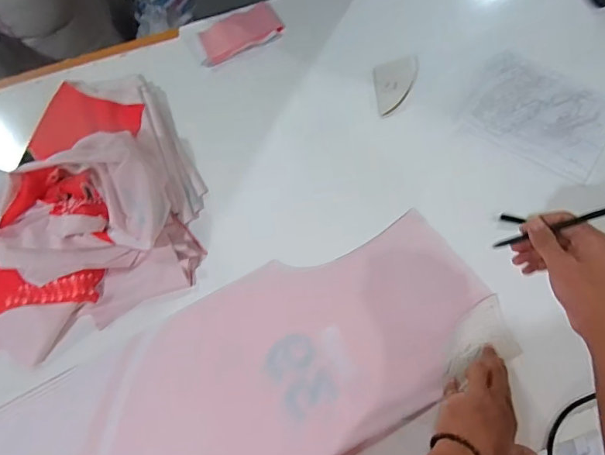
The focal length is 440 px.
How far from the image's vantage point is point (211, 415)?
56.9 cm

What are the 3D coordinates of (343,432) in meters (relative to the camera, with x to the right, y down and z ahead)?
(0.052, 0.258, 0.540)

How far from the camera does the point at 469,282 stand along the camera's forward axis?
1.941 feet

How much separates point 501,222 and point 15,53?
1354 millimetres

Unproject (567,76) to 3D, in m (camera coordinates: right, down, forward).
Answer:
(0.411, -0.233, 0.688)

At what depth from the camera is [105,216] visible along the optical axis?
603 mm

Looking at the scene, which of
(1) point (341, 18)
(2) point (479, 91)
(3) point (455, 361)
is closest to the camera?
(3) point (455, 361)

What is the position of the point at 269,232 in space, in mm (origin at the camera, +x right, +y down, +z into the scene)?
(-50, 9, 682)

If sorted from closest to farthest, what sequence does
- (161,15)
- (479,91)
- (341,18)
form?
(479,91)
(341,18)
(161,15)

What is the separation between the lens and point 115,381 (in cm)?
57.7

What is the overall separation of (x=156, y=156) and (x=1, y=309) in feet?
0.968

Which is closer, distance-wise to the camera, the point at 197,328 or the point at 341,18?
the point at 197,328

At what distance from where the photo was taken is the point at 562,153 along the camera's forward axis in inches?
25.52

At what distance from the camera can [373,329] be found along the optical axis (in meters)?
0.581

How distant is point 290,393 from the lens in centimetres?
56.4

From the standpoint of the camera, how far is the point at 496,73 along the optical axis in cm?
69.4

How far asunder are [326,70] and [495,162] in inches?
12.22

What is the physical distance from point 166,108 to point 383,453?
1.951ft

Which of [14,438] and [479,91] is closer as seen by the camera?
[14,438]

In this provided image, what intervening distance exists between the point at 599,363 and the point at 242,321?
40.8 centimetres

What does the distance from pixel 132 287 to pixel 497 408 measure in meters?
0.481

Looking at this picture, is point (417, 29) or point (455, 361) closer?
point (455, 361)

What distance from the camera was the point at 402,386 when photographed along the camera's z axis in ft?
1.818
